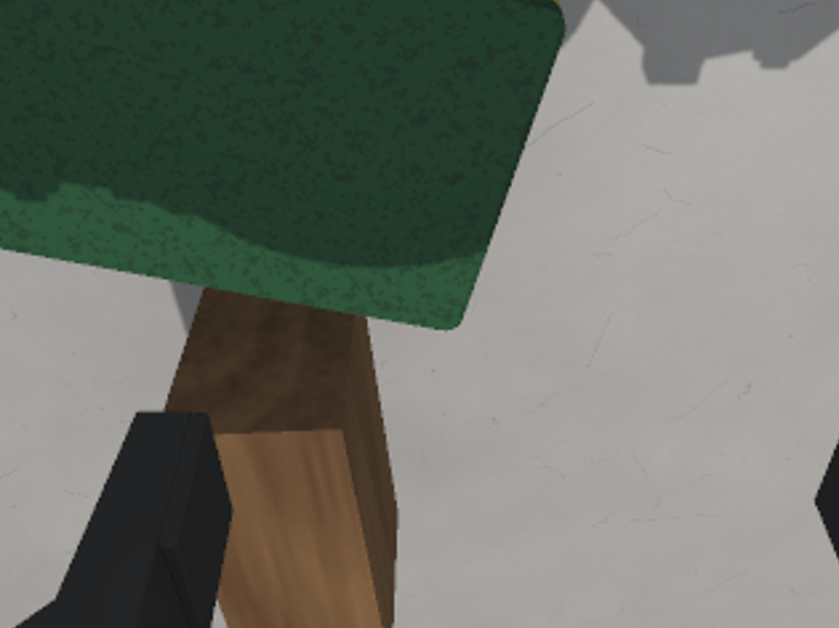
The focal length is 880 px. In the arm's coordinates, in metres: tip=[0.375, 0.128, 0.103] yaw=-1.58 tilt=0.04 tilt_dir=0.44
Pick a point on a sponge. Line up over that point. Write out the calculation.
Sponge: pixel (193, 67)
Where the gripper would land: (492, 127)
Error right in the image ≈ -0.043 m
Error up in the image ≈ 0.028 m
Image right, in the arm's axes = (cos(yaw), sin(yaw)) = (cos(-1.58), sin(-1.58)) = (-0.009, -1.000)
Image up, in the arm's axes = (-sin(yaw), cos(yaw)) = (1.000, -0.009)
Move = error right × image right + error up × image up = -0.043 × (-0.009, -1.000) + 0.028 × (1.000, -0.009) = (0.028, 0.043) m
New position = tip + move = (0.375, 0.128) + (0.028, 0.043) = (0.403, 0.171) m
Distance to move = √(0.028² + 0.043²) = 0.051 m
Lined up before the move (within 0.02 m)? 0.051 ≥ 0.02, so no
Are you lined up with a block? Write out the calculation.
Block: pixel (296, 482)
Where the gripper would land: (492, 127)
Error right in the image ≈ -0.036 m
Error up in the image ≈ -0.048 m
Image right, in the arm's axes = (cos(yaw), sin(yaw)) = (cos(-1.58), sin(-1.58)) = (-0.009, -1.000)
Image up, in the arm's axes = (-sin(yaw), cos(yaw)) = (1.000, -0.009)
Move = error right × image right + error up × image up = -0.036 × (-0.009, -1.000) + (-0.048) × (1.000, -0.009) = (-0.048, 0.036) m
New position = tip + move = (0.375, 0.128) + (-0.048, 0.036) = (0.327, 0.164) m
Distance to move = √((-0.048)² + 0.036²) = 0.060 m
Lined up (within 0.02 m)? 0.060 ≥ 0.02, so no
